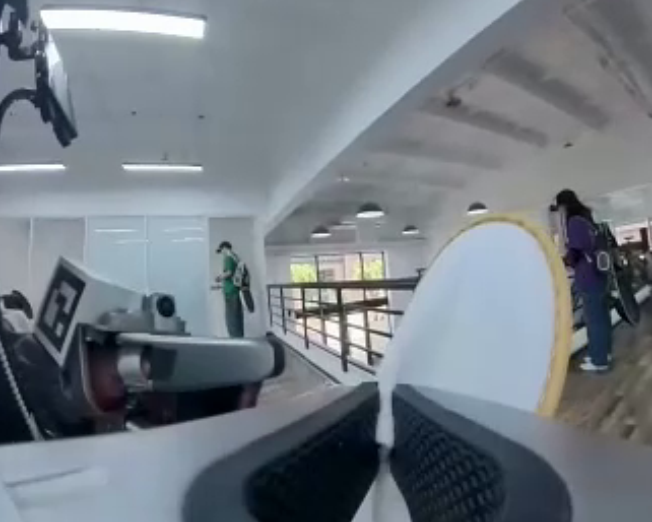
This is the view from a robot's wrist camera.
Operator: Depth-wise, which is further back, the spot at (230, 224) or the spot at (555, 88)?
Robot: It's the spot at (230, 224).
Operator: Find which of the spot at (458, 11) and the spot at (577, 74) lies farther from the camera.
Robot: That would be the spot at (577, 74).
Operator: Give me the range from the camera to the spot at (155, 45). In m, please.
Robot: The depth is 2.89 m.
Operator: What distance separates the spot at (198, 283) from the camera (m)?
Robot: About 5.60 m from the camera.
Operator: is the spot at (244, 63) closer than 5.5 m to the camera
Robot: yep
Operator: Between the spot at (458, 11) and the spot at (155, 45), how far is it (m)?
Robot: Straight line: 3.33 m.
